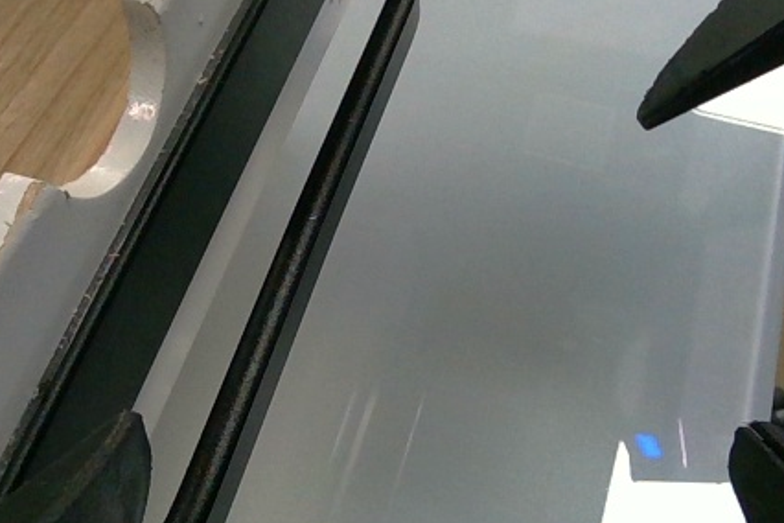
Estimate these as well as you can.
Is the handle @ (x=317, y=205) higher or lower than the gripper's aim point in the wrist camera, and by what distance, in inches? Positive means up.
+0.4
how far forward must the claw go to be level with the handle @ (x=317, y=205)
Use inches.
2.2
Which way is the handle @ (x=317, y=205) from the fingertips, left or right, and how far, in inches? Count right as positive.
-0.7
